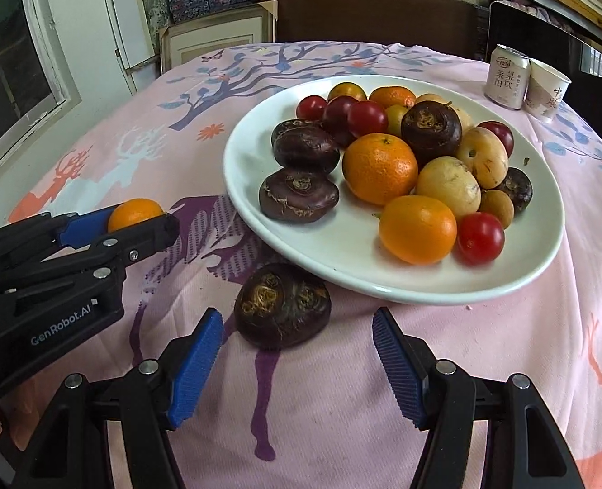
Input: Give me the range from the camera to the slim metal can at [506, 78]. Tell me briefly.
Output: I'd say 25.8 cm.
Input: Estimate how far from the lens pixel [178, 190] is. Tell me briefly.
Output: I'd estimate 21.5 cm.
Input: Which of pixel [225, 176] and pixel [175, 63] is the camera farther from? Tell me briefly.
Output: Pixel [175, 63] lies farther out.
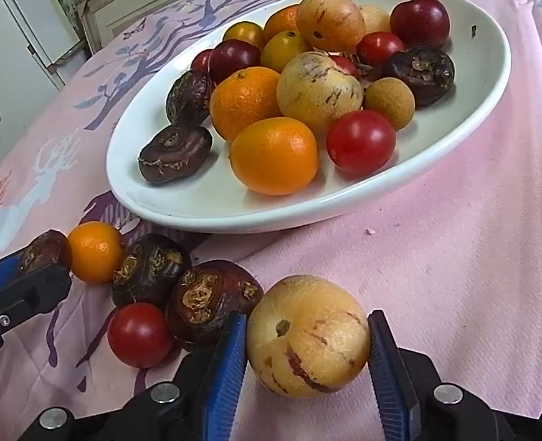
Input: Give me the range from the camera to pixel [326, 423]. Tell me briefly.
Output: I'd say 11.6 cm.
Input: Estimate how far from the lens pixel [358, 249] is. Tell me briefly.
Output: I'd estimate 15.8 cm.
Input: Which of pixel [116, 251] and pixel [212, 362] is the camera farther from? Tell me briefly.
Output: Pixel [116, 251] lies farther out.
